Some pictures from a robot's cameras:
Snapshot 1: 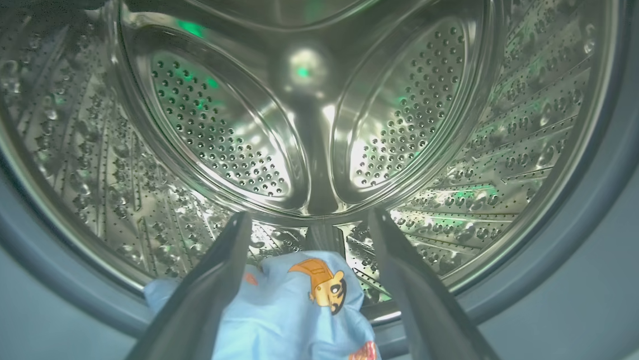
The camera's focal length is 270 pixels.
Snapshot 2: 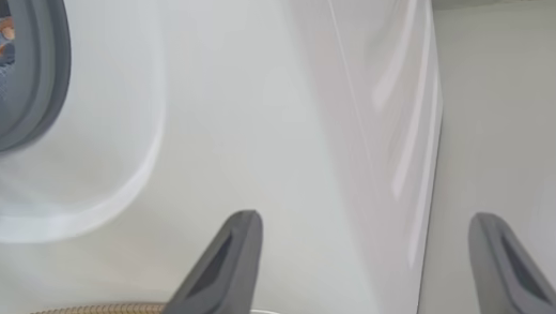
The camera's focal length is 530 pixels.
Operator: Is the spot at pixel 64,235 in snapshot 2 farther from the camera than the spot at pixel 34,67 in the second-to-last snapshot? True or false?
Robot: true
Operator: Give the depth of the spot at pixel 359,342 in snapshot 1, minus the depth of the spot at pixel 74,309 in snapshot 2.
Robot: -34.1 cm
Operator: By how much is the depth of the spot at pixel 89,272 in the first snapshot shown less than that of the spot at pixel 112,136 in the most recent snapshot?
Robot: 21.2 cm
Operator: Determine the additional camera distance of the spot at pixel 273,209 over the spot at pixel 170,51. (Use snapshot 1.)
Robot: 10.3 cm
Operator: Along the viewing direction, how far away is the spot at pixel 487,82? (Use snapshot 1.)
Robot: 37.3 cm
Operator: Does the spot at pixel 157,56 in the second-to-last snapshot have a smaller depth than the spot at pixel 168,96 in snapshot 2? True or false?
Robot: false
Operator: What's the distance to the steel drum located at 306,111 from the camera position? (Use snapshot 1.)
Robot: 40.0 cm
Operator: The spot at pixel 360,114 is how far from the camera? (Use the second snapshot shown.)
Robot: 34.9 cm
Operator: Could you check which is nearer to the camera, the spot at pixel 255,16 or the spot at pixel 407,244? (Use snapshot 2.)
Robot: the spot at pixel 255,16
